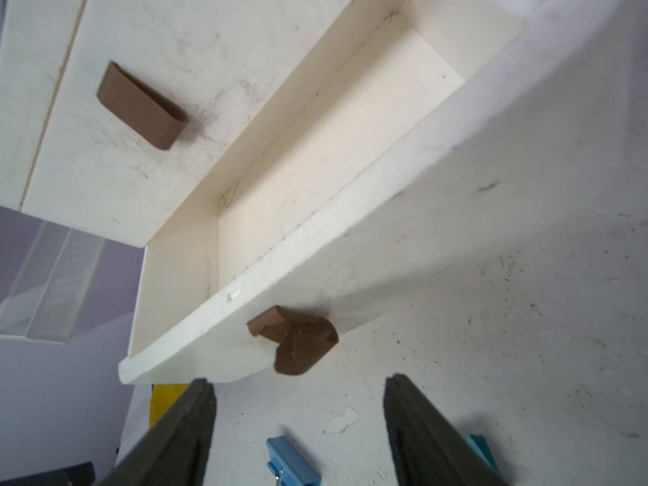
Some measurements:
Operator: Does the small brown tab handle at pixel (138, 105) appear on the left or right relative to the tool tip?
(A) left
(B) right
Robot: A
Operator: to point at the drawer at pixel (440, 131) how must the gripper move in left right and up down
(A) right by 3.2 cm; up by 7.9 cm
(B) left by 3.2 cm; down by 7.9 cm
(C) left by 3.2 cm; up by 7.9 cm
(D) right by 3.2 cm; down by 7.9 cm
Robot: A
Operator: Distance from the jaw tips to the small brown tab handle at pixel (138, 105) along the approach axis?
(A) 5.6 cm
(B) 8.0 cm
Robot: B
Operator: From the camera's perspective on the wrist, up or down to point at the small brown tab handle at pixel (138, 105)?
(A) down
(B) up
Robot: B
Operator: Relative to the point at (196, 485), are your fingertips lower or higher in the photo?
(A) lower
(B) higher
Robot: B
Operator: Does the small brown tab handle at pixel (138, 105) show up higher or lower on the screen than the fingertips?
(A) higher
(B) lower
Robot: A
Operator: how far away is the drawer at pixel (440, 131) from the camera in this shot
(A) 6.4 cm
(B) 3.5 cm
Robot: A
